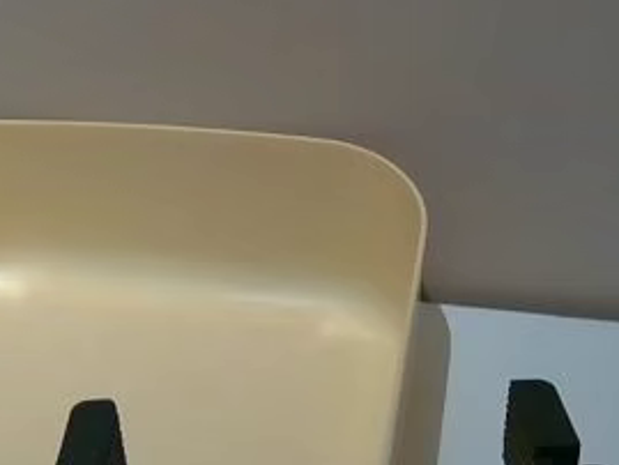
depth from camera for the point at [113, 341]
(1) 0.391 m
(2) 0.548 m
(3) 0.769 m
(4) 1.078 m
1
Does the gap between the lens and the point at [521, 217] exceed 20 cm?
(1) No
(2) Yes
2
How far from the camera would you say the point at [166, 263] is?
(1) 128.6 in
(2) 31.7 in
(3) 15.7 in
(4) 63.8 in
3
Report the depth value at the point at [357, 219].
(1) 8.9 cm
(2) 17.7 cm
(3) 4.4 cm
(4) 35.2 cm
4
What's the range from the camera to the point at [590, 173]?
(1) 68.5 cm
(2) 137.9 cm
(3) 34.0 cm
3
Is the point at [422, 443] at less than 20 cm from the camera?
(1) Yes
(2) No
2
